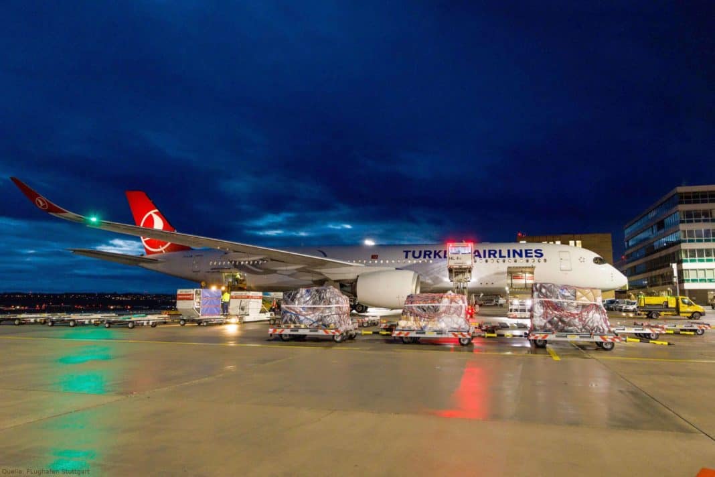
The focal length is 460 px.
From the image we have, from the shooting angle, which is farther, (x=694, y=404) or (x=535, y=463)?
(x=694, y=404)

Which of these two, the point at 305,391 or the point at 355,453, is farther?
the point at 305,391

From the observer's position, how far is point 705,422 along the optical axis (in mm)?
5316

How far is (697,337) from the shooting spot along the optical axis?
15.6m

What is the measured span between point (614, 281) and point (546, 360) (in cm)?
1474

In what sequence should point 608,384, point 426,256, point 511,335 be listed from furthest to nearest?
point 426,256, point 511,335, point 608,384

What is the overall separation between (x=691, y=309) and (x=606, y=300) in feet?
74.4

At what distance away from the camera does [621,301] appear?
4266 cm

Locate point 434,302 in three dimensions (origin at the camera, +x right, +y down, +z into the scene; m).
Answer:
(2.26, 1.87, 13.57)

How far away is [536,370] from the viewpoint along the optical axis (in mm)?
8969

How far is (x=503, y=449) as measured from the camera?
4.33 meters

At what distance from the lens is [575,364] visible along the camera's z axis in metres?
9.80

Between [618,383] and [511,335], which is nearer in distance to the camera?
[618,383]

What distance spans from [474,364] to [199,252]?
22.8 meters

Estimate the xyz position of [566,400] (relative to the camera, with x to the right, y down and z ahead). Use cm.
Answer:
(287, 222, 638)

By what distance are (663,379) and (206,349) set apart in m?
10.3

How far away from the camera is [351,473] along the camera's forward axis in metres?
3.78

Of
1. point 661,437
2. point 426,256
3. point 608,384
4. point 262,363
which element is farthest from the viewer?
point 426,256

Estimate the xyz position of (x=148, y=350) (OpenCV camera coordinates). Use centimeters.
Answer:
(-549, 294, 1223)

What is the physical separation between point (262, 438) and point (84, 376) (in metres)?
5.18

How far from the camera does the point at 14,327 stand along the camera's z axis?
21.0 meters

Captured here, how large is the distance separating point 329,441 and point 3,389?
574 centimetres

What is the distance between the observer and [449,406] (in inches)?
236
